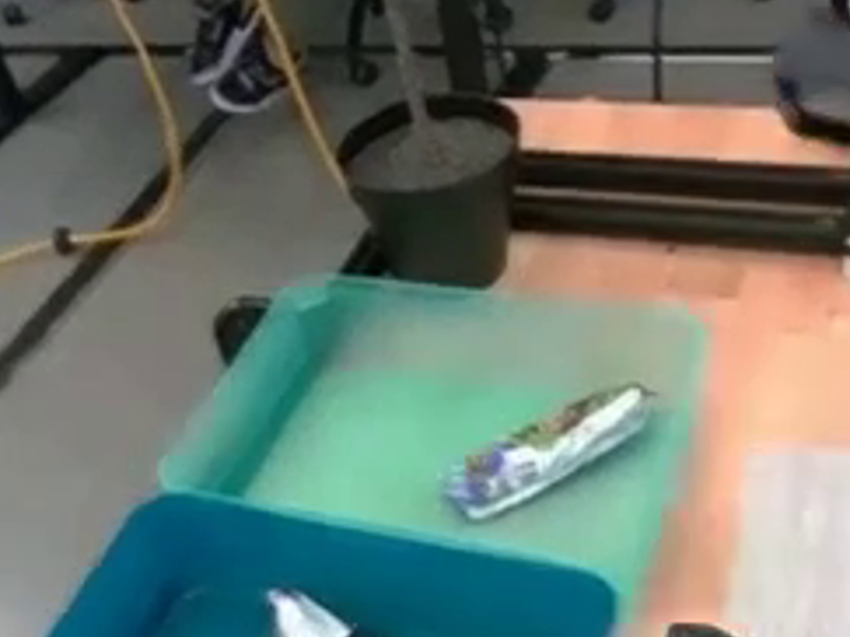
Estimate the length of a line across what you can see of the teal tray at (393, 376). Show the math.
Actual size ≈ 26.2 cm
Opposite edges: (239, 355), (684, 464)
Size in the image = √((684 - 239)² + (464 - 355)²) = 458 px
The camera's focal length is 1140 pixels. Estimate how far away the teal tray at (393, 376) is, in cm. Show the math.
Depth = focal length · actual size / size in the image = 1140 · 26.2 / 458 = 65.2 cm
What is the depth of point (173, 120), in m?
2.981
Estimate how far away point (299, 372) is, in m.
0.713
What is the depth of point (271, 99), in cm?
297.1
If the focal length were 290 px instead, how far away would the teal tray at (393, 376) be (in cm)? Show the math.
Depth = focal length · actual size / size in the image = 290 · 26.2 / 458 = 16.6 cm
